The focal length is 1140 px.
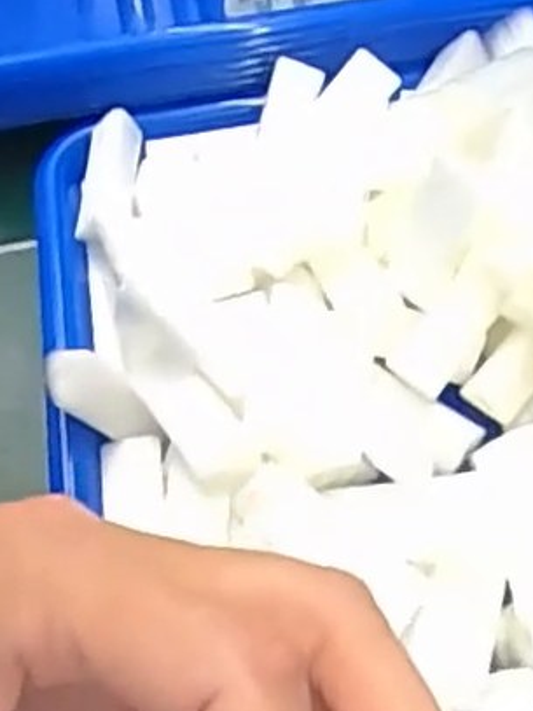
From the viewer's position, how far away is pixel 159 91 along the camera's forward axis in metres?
0.409

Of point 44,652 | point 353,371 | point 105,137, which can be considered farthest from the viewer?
point 105,137

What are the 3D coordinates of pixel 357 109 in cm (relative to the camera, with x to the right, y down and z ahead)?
(3.0, -8.0, 36.5)

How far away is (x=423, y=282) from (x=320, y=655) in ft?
0.571

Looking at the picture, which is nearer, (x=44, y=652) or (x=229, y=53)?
(x=44, y=652)

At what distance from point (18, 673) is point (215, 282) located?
18.5 centimetres

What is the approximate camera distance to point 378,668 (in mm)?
194

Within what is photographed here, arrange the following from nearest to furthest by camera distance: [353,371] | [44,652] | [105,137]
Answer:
[44,652], [353,371], [105,137]

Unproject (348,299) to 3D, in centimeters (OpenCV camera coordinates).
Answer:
(2.5, -1.7, 34.8)

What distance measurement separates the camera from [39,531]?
0.624ft

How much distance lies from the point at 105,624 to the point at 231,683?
0.85 inches

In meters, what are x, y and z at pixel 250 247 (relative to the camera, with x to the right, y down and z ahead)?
(-0.005, -0.034, 0.355)

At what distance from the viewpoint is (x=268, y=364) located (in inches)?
13.83

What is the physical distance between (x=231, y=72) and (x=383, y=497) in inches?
6.69

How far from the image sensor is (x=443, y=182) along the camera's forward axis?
0.338 meters

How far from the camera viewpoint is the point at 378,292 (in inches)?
13.74

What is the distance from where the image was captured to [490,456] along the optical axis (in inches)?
12.31

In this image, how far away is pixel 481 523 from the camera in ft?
1.008

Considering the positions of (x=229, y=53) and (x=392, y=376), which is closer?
(x=392, y=376)

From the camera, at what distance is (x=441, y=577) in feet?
1.007

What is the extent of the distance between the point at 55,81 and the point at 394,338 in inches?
6.18

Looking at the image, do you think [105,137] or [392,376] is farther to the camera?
[105,137]

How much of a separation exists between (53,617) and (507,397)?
0.665ft
